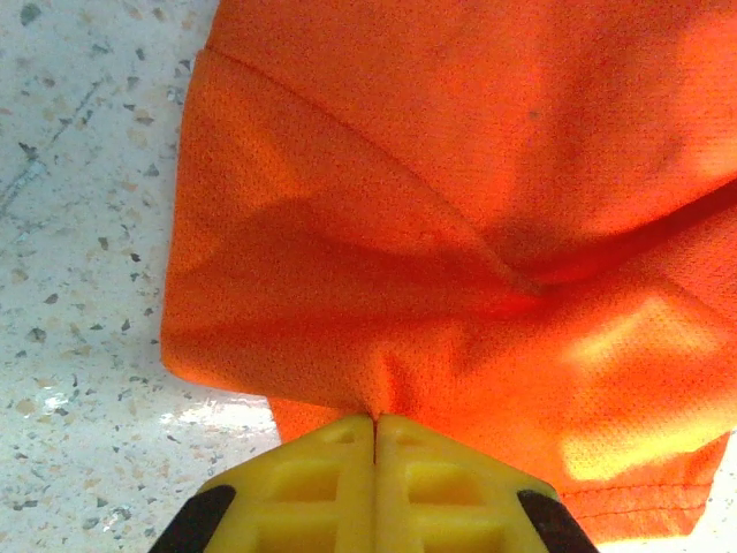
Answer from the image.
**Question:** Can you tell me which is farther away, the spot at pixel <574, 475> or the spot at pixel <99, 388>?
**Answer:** The spot at pixel <574, 475>.

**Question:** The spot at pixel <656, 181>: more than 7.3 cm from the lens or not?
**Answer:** Yes.

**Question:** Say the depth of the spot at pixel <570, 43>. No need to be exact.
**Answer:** Around 12 cm.

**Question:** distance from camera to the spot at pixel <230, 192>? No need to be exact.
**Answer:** Around 10 cm.

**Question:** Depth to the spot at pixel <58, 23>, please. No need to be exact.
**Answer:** Around 9 cm.

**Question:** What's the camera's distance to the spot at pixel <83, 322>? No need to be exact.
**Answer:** Around 10 cm.

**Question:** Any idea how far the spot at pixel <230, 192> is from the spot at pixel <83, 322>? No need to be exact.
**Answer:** Around 5 cm.

